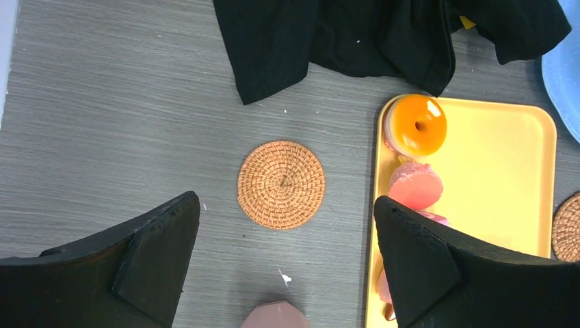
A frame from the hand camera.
Measuring x from the photo's centre, increasing to the left, is the pink round sweet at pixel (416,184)'s horizontal error positive or negative?
Answer:
negative
For the quickest grab of the yellow tray at pixel (492,162), should the gripper parked at the right or left edge of the picture be used?
Answer:
right
To back off from the pink round sweet, should the gripper head left or right in the camera's view?
Answer:
left
Which direction, right or left, would you tug the glossy orange donut to get it nearer the middle of the image?
Answer:
left
Reading the photo row by row from the bottom, which of the pink round sweet or the glossy orange donut would you reach first?
Answer:
the pink round sweet
If arms enter from the left and right edges of the photo and the nearer arm always does the grasp, should the left arm take the glossy orange donut?
Answer:
no
